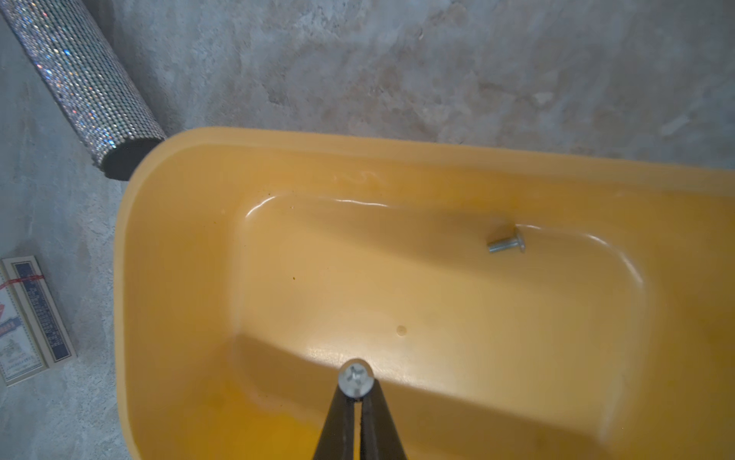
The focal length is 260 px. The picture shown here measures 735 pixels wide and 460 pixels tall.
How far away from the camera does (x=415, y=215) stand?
137mm

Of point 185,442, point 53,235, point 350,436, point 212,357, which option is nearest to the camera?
point 350,436

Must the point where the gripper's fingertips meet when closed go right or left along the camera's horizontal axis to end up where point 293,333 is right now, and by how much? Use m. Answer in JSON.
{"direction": "left", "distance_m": 0.042}

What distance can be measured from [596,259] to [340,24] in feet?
0.563

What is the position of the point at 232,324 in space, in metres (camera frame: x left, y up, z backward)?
(0.086, -0.052, -0.179)

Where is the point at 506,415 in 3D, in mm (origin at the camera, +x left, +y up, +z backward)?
(-83, -88, -142)

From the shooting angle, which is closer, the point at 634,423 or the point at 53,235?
the point at 634,423

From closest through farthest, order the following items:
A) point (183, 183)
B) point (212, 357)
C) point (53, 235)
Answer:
1. point (183, 183)
2. point (212, 357)
3. point (53, 235)

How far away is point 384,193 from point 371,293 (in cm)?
5.4

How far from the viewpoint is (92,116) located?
0.142 m

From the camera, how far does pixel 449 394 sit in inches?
5.81

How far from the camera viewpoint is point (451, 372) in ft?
0.478

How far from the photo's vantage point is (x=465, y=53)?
12.9cm

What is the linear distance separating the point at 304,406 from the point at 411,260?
11.8cm

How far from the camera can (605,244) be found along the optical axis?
0.120 m

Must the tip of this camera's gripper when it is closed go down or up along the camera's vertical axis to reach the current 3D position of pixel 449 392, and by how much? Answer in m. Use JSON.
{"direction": "down", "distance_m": 0.029}

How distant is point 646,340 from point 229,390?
232mm

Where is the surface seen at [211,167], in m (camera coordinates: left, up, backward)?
(0.064, 0.031, -0.114)

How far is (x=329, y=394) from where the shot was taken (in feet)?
0.543

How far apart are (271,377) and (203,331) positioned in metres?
0.053

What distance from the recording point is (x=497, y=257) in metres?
0.132

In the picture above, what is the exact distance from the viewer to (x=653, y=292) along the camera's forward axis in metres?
0.120

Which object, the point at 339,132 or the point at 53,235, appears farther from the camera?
the point at 53,235

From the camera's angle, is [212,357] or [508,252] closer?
[508,252]

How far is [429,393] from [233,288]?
140 mm

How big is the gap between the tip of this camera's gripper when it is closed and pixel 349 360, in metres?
0.067

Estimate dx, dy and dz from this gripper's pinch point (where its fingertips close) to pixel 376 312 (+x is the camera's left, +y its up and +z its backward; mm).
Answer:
(-11, 13, -56)
